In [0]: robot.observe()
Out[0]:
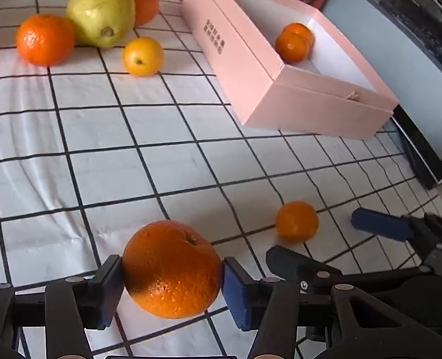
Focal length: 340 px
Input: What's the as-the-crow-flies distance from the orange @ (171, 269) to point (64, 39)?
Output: 18.8 centimetres.
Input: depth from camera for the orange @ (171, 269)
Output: 12.6 centimetres.
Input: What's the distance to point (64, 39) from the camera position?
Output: 21.2 centimetres.
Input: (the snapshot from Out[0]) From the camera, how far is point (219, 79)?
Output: 30.4 centimetres.
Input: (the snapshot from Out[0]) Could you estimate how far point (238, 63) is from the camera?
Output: 27.7 centimetres.
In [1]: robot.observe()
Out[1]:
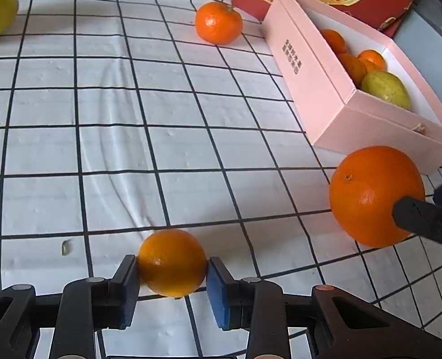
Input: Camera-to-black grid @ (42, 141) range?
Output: 18.6 centimetres.
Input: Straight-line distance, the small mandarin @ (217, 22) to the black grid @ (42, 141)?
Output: 20.4 centimetres.
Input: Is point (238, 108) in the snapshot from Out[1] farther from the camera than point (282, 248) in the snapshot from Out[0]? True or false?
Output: True.
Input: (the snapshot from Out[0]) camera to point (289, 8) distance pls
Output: 41.3 centimetres.
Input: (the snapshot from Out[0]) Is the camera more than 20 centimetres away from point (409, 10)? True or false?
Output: True.
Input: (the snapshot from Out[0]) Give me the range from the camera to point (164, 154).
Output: 22.3 centimetres.
